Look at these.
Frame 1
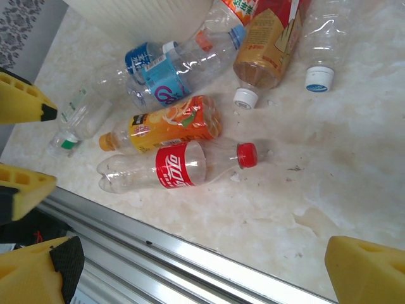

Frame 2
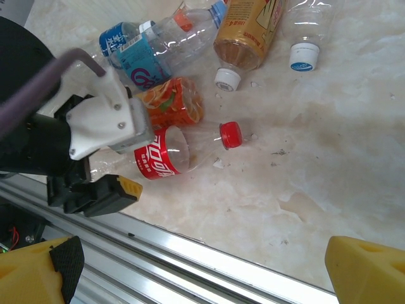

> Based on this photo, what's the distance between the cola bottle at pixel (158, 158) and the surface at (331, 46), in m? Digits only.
0.249
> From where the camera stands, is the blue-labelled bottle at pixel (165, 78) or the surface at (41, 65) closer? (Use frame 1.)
blue-labelled bottle at pixel (165, 78)
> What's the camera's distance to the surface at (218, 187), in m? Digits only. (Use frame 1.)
0.347
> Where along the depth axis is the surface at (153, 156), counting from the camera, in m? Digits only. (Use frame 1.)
0.338
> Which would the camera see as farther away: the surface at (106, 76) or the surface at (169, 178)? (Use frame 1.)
surface at (106, 76)
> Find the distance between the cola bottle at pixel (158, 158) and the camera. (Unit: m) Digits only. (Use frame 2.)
0.296
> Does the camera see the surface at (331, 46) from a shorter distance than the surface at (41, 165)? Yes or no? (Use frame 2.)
no
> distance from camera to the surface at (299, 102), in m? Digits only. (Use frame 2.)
0.299
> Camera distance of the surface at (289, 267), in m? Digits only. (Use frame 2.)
0.261
